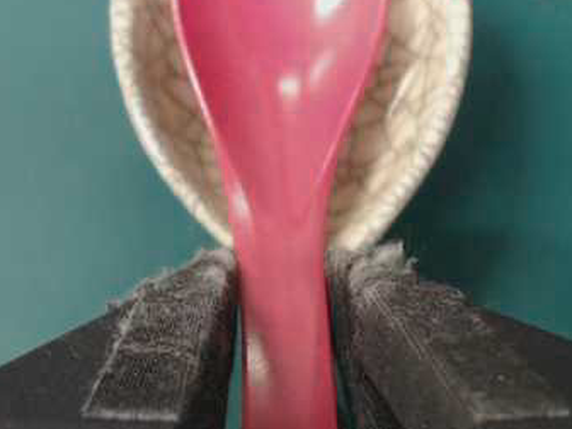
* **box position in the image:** no box visible
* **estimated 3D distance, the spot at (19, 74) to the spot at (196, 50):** 0.041 meters
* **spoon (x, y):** (280, 21)
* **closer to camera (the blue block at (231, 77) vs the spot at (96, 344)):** can't see any blue block
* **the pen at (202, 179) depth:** pen not visible
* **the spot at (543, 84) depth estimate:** 0.213 meters
